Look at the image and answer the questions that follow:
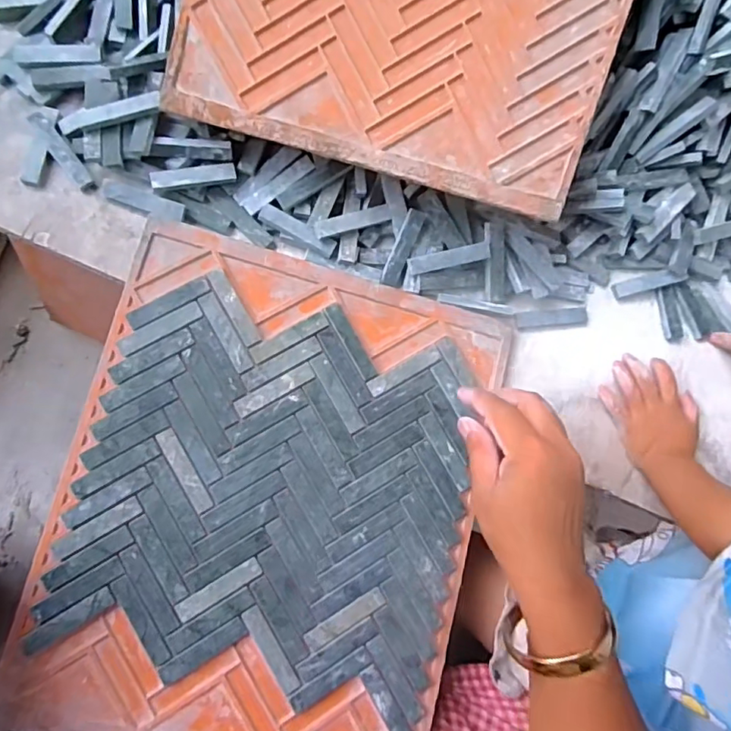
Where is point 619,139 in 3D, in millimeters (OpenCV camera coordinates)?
(204, -186, 457)

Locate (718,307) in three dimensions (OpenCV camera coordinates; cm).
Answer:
(30.4, -5.1, 49.8)

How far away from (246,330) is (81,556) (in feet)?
0.634

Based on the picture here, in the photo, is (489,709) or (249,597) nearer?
(249,597)

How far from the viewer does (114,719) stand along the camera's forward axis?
0.344 metres

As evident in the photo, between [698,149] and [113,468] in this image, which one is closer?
[113,468]

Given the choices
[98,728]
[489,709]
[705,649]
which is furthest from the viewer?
[489,709]

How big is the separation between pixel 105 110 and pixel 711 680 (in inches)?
20.08

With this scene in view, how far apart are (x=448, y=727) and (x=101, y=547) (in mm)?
302

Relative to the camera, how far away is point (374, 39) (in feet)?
1.222

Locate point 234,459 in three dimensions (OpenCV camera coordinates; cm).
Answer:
(-9.8, 6.8, 38.4)

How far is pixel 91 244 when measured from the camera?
379 mm

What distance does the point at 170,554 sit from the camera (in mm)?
365

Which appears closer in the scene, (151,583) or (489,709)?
(151,583)

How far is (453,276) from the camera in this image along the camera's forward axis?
0.440 meters

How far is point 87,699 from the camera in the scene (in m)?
0.342

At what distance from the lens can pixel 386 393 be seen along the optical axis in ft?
1.358

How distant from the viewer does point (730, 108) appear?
0.452 meters

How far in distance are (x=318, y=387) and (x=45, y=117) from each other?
28.6cm

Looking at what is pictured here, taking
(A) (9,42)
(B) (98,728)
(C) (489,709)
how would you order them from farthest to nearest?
1. (C) (489,709)
2. (A) (9,42)
3. (B) (98,728)

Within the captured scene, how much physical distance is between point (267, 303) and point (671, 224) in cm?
34.8

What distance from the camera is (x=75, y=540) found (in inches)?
13.66

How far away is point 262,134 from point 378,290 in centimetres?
14.5
